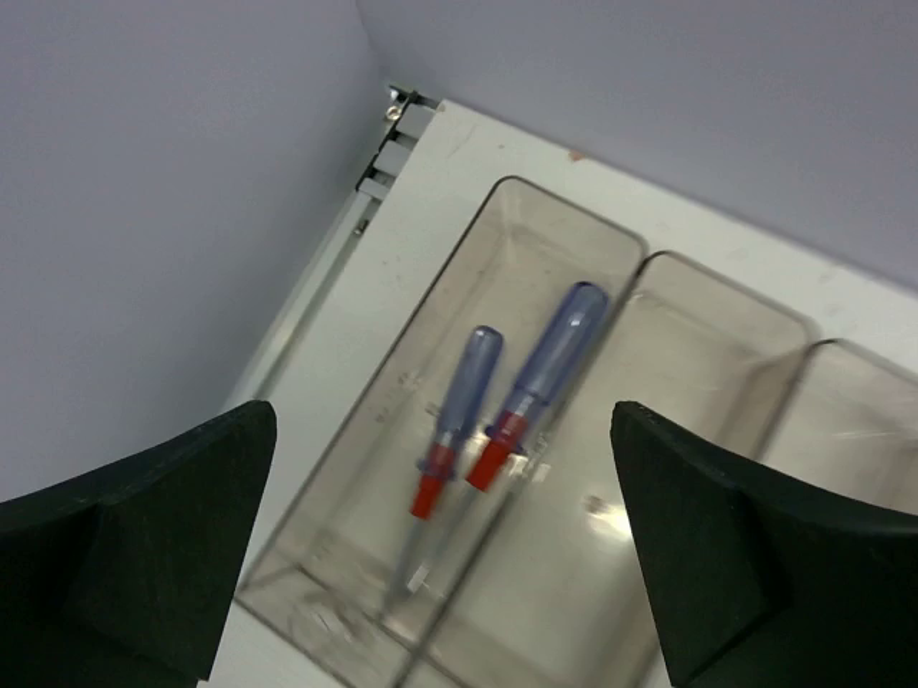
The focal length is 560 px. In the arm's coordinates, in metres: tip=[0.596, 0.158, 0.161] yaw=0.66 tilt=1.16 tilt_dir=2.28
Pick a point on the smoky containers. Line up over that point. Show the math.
Smoky containers: pixel (366, 430)
Where the gripper would land: (486, 455)
Offset right in the image: about -0.062 m
Offset up in the image: about 0.014 m
Image right, in the arm's axes = (cos(yaw), sin(yaw)) = (cos(0.66), sin(0.66)) = (0.790, 0.613)
Image up, in the arm's axes = (-sin(yaw), cos(yaw)) = (-0.613, 0.790)
Move = offset right * image right + offset up * image up = -0.062 * (0.790, 0.613) + 0.014 * (-0.613, 0.790) = (-0.058, -0.027) m
New position = tip + move = (0.596, 0.158) + (-0.058, -0.027) = (0.538, 0.131) m
Length of the move = sqrt((-0.058)^2 + (-0.027)^2) = 0.064 m
Lined up before moving (within 0.02 m)? 0.064 >= 0.02, so no
